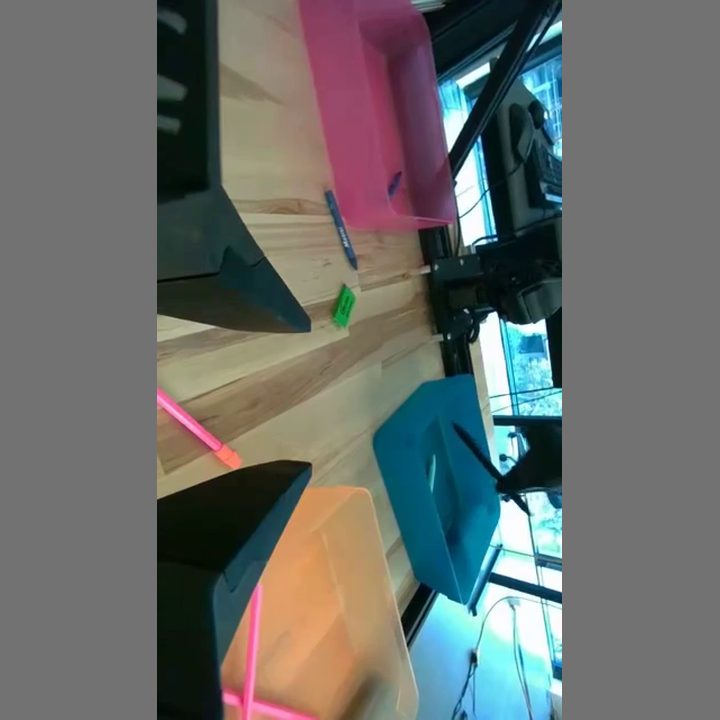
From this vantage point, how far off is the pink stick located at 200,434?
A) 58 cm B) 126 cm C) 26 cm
C
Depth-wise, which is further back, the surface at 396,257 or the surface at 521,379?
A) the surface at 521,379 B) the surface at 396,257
A
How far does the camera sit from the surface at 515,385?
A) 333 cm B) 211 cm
A
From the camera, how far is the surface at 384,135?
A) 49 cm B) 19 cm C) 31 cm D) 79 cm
A
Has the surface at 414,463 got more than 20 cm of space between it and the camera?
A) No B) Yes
B
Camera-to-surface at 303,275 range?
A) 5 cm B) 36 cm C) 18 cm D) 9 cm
B
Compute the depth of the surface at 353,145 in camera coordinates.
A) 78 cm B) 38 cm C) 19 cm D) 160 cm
B
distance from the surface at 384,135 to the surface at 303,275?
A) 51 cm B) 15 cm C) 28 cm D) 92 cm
C
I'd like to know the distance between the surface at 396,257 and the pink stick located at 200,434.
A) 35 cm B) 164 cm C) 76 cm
A
